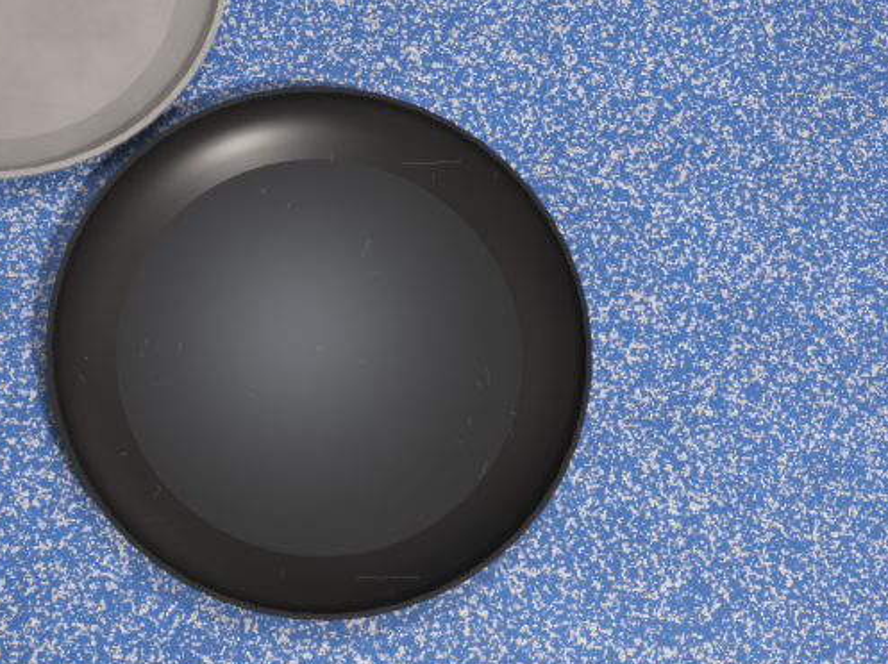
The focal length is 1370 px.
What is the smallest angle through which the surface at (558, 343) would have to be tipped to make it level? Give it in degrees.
30
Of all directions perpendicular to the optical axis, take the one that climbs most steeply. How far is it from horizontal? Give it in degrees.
15
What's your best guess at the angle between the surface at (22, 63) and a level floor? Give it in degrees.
0
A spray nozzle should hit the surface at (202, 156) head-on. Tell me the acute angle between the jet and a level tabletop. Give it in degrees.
63
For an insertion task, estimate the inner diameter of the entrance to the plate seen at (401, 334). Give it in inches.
9.1
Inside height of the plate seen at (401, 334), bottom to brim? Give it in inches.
0.7
